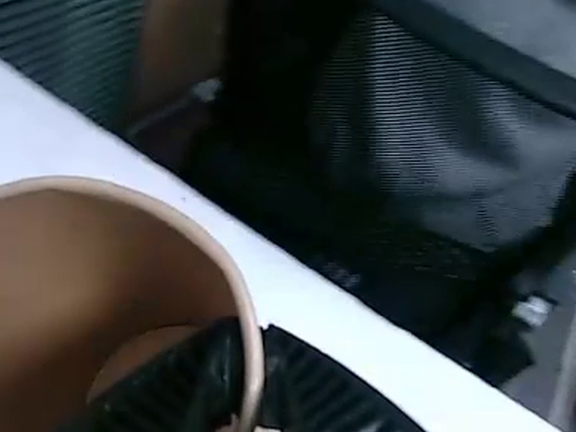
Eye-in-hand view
> What's the z-distance of the brown paper cup at column 0, row 321 from the camera? Report lengths in m. Roughly is fine.
Looks like 0.16 m.
> What's the z-distance of the spot at pixel column 480, row 259 from the camera? Report lengths in m. Roughly is fine.
Looks like 0.75 m.
> What's the z-distance of the spot at pixel column 266, row 66 from the camera? Report lengths in m. Roughly is fine.
Looks like 0.73 m.
